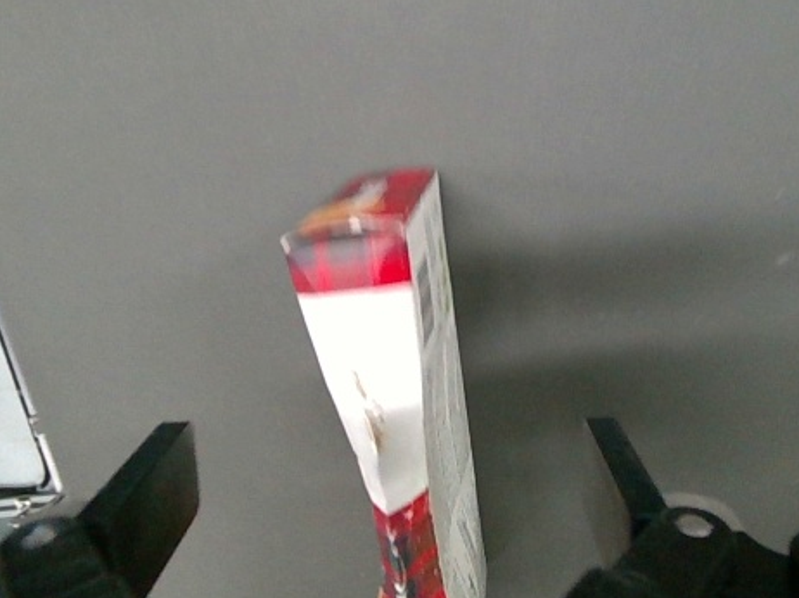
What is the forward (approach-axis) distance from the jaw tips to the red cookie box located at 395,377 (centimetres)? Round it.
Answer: 5 cm
